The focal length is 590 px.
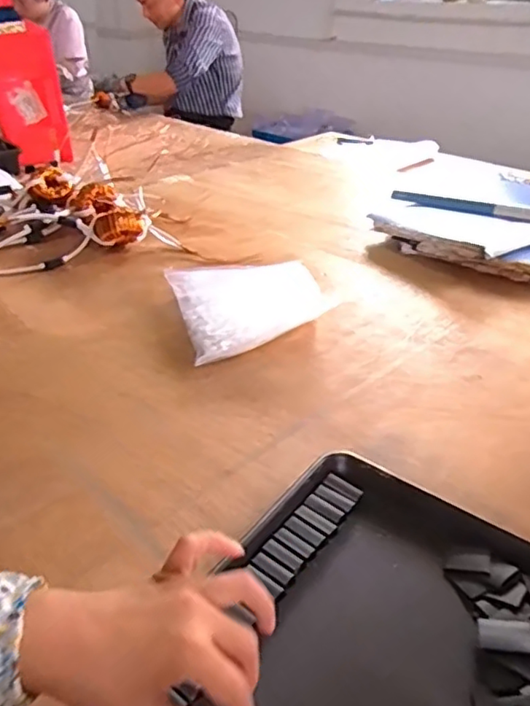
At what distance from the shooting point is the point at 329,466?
21.33 inches

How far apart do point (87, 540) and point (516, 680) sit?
1.072 ft

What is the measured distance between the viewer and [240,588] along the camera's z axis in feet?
1.174

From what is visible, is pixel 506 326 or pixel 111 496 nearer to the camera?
pixel 111 496

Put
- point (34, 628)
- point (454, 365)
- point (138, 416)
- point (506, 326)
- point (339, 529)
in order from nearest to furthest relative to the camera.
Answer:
1. point (34, 628)
2. point (339, 529)
3. point (138, 416)
4. point (454, 365)
5. point (506, 326)

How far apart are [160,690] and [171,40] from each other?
7.249 ft

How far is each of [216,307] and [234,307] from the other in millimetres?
24

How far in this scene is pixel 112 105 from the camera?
1963mm

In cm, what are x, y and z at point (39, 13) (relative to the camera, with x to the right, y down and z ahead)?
(-93.9, -141.1, 232.8)

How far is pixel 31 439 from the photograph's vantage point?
580mm

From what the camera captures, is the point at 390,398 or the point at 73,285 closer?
the point at 390,398

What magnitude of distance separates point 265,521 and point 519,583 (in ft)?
0.634

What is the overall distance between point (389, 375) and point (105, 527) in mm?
373

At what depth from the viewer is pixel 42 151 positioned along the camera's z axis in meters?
1.414

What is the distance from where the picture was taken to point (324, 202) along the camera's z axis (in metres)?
1.251

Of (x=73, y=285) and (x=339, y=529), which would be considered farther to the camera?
(x=73, y=285)

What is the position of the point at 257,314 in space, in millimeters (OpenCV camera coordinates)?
(-11, -50, 755)

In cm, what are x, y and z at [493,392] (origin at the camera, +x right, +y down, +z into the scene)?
(25.6, 4.3, 69.1)

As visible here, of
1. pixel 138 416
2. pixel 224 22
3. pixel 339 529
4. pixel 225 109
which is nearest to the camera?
pixel 339 529

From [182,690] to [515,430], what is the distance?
429 mm

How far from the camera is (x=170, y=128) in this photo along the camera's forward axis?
1.660 m

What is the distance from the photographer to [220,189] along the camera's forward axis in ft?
4.181

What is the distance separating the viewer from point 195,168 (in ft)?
4.750
